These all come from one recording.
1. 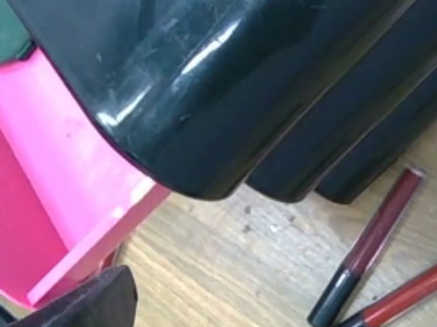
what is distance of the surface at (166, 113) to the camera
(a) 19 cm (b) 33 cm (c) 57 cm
a
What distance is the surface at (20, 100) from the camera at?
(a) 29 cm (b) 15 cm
a
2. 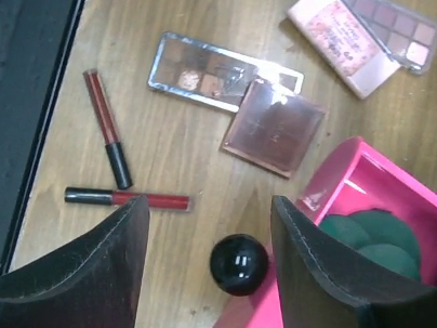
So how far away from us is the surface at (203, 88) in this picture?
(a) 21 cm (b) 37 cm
b
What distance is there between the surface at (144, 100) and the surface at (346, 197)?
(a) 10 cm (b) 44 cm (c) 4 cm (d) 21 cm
d
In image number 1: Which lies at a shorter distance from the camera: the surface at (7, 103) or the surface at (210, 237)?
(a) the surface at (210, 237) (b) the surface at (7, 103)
b
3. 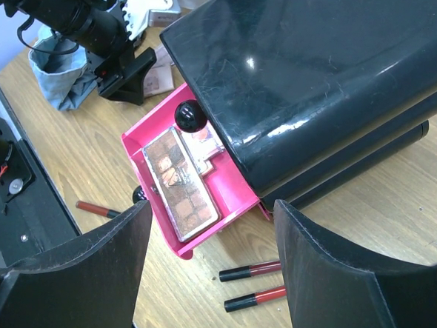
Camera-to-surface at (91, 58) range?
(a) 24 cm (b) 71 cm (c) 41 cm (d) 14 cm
c
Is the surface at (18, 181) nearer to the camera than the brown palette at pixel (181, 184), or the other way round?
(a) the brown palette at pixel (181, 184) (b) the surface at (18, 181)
a
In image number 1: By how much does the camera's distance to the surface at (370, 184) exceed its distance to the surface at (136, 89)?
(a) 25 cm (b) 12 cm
b
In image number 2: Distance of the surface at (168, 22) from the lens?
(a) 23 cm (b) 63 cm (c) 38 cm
c
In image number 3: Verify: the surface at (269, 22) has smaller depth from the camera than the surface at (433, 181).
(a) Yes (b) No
a
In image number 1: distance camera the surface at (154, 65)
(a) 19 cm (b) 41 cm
a
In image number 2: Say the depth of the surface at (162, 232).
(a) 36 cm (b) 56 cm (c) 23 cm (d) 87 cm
a
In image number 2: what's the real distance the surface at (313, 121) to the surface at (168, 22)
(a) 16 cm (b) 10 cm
a
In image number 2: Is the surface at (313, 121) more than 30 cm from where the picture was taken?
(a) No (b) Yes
b
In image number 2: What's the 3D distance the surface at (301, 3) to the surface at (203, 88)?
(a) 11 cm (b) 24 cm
a
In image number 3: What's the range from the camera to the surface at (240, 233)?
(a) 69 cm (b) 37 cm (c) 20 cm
b
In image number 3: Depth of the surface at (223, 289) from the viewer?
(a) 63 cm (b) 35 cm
b
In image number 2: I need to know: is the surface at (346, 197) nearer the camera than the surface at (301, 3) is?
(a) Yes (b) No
a
